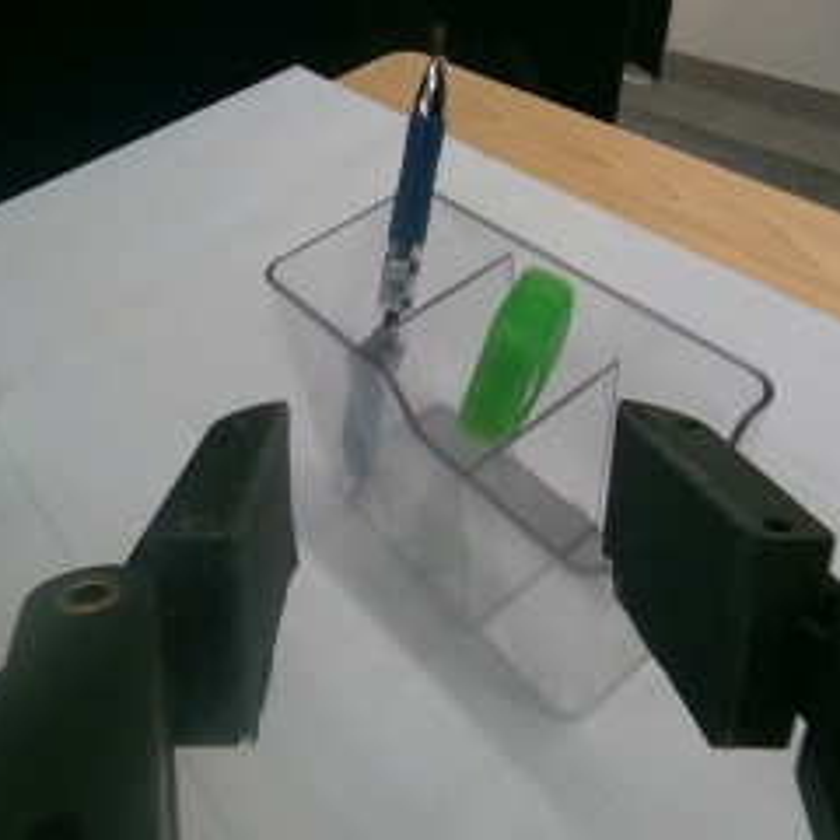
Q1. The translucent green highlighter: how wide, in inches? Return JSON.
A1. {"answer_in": 0.7}

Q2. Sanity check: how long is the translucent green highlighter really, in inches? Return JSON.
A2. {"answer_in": 1.8}

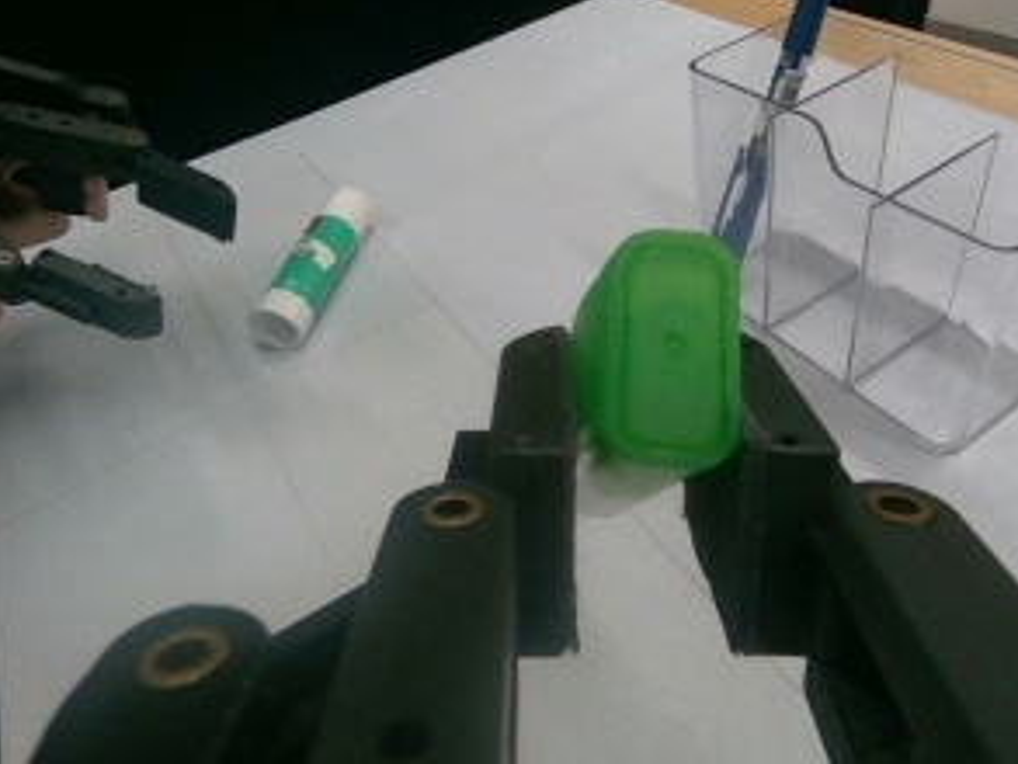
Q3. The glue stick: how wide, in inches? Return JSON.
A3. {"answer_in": 1.0}

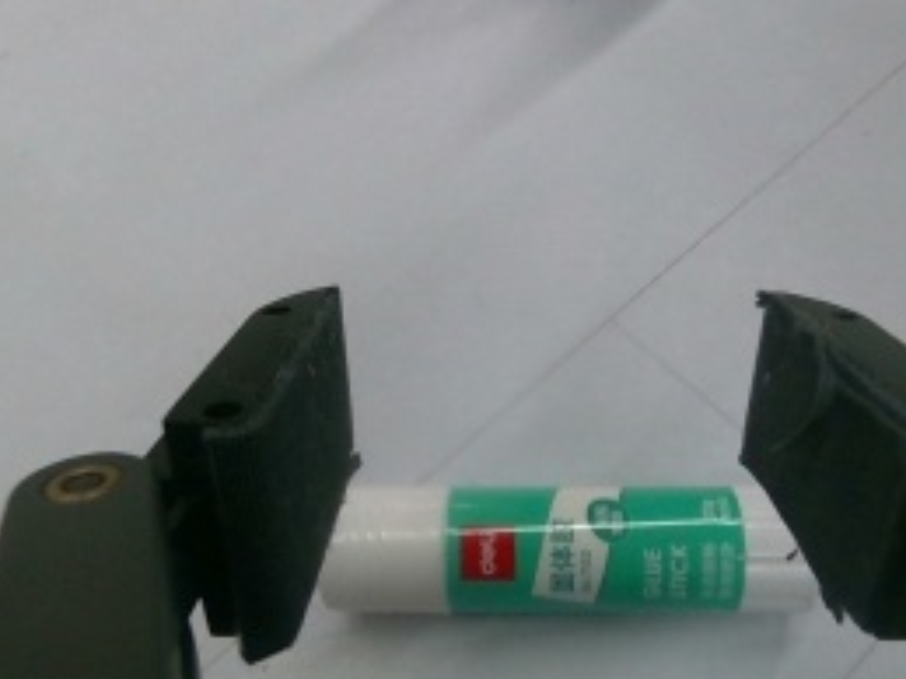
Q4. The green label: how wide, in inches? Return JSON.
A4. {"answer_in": 0.9}

